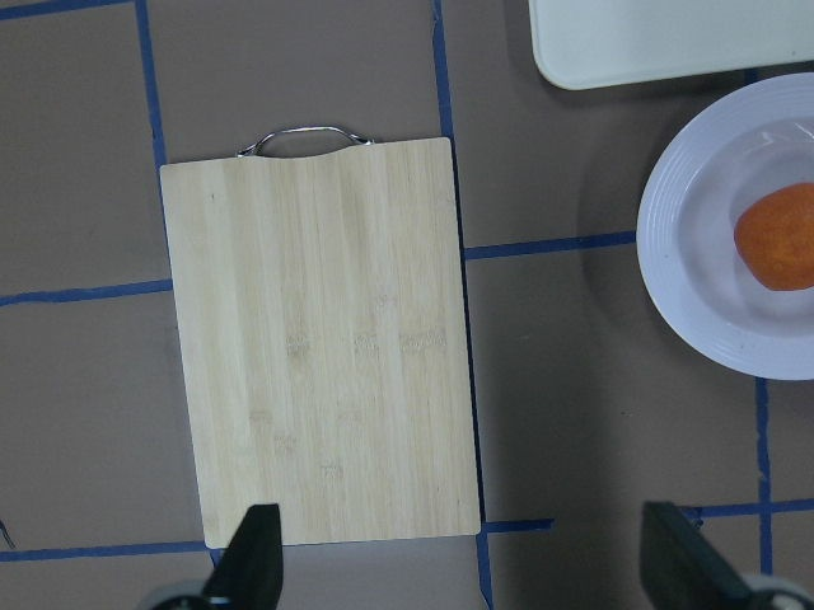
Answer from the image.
Query: How far does the hand have to reach forward to get level with the plate at [747, 146]?
(a) 30.6 cm
(b) 21.8 cm
Result: (a)
Query: Give me the in-plane correction for aiming the gripper at the plate at [747, 146].
(a) 24.0 cm left / 14.6 cm down
(b) 24.0 cm right / 14.6 cm up
(c) 24.0 cm left / 14.6 cm up
(d) 24.0 cm right / 14.6 cm down
Result: (b)
